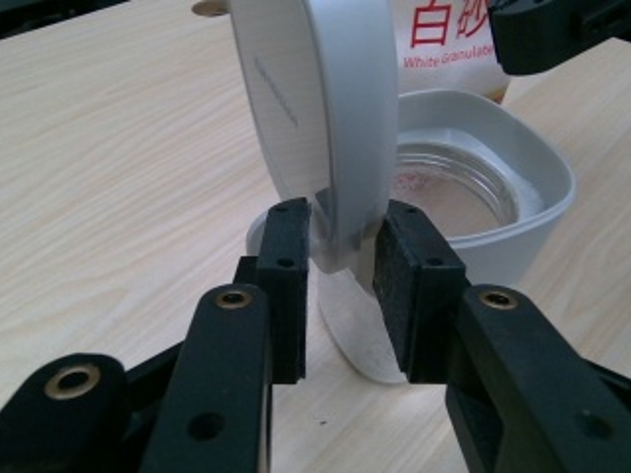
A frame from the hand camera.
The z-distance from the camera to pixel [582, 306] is 22.7cm.
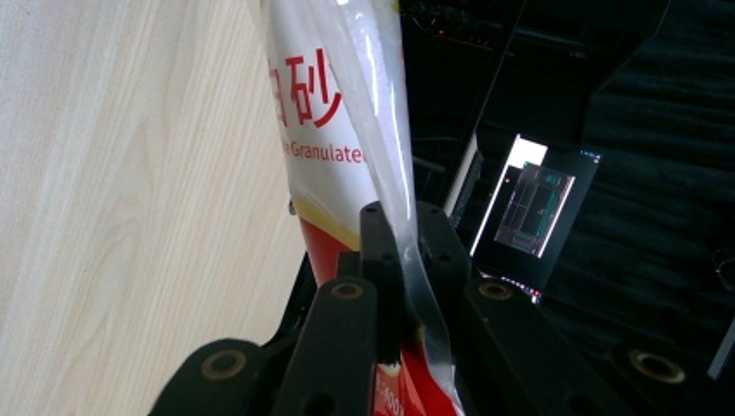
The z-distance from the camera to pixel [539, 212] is 150.7cm.
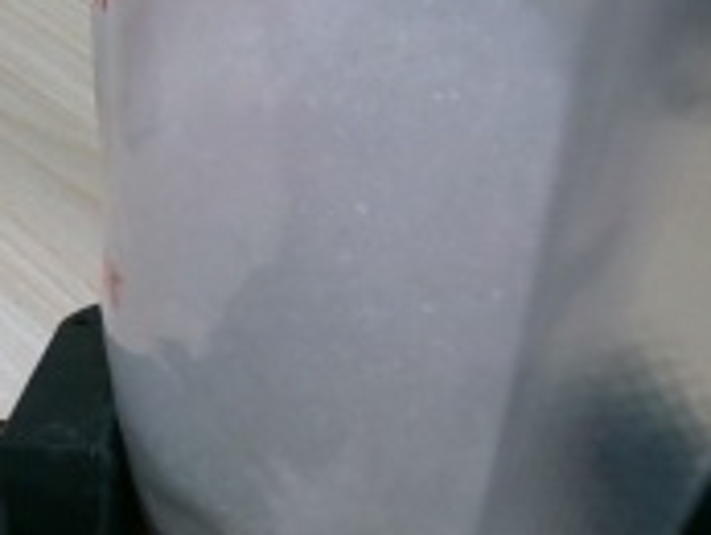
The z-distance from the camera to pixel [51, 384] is 8.2cm.
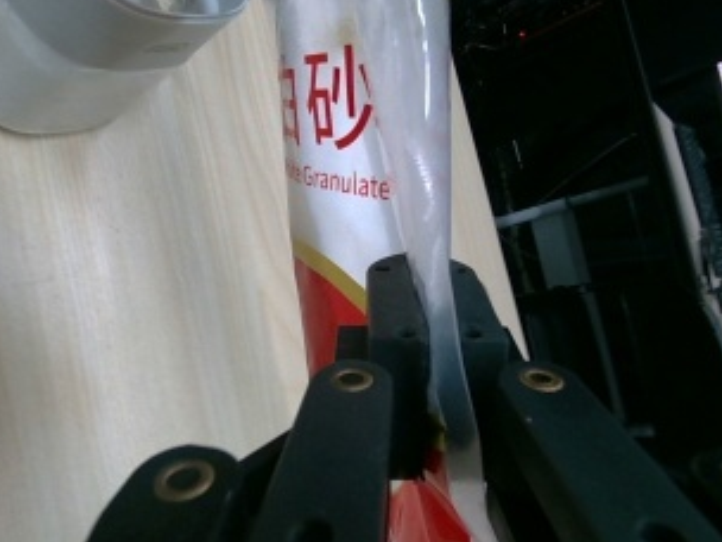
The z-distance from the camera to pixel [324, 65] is 10.4cm.
